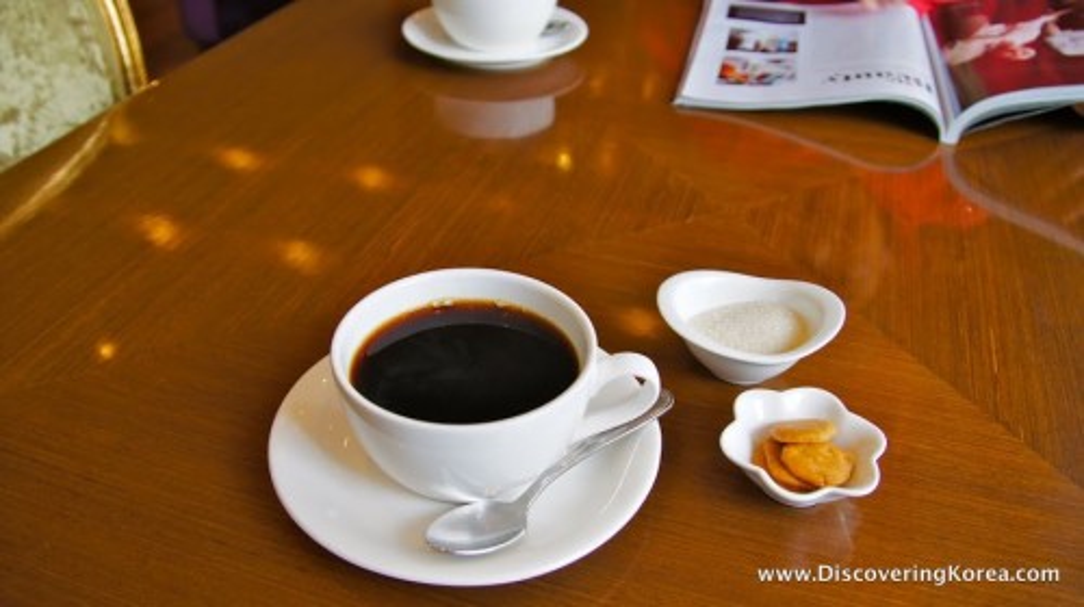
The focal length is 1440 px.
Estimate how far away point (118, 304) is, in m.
0.68
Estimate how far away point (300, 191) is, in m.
0.79
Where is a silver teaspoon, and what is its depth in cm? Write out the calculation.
Pixel: (512, 514)
Edges: (436, 549), (673, 397)
Apparent size = √((673 - 436)² + (549 - 397)²) = 282 px
Actual size ≈ 10.6 cm
Distance from the camera = focal length · actual size / apparent size = 1440 · 10.6 / 282 = 54.1 cm
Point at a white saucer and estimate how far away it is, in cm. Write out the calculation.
Pixel: (404, 514)
Edges: (274, 475), (625, 523)
Apparent size = √((625 - 274)² + (523 - 475)²) = 354 px
Actual size ≈ 13.7 cm
Distance from the camera = focal length · actual size / apparent size = 1440 · 13.7 / 354 = 55.7 cm
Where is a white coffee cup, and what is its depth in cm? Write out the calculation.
Pixel: (495, 438)
Edges: (343, 395), (655, 386)
Apparent size = √((655 - 343)² + (395 - 386)²) = 312 px
Actual size ≈ 11.8 cm
Distance from the camera = focal length · actual size / apparent size = 1440 · 11.8 / 312 = 54.5 cm
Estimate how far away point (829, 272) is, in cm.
72.0
